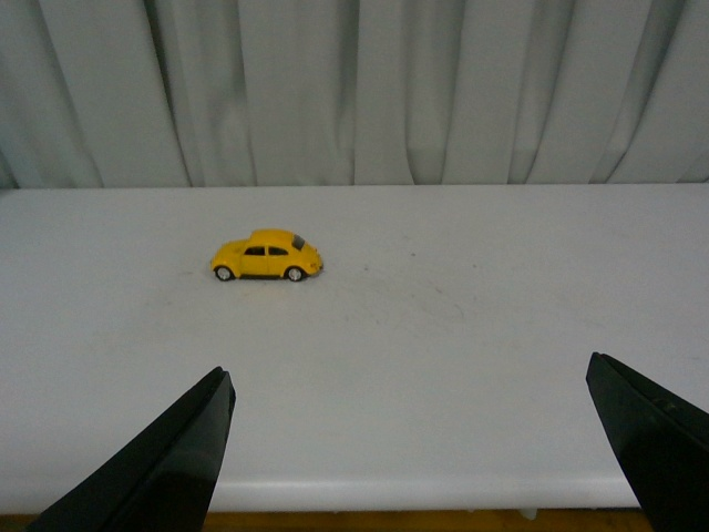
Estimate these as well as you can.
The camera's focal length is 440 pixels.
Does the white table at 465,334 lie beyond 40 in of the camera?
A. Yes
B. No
B
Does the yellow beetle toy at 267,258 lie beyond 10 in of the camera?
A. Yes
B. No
A
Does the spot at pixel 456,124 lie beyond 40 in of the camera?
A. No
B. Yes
A
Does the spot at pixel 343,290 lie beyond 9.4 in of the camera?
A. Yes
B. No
A
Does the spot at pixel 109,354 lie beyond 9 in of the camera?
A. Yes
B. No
A
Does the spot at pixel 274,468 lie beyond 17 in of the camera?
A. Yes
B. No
B
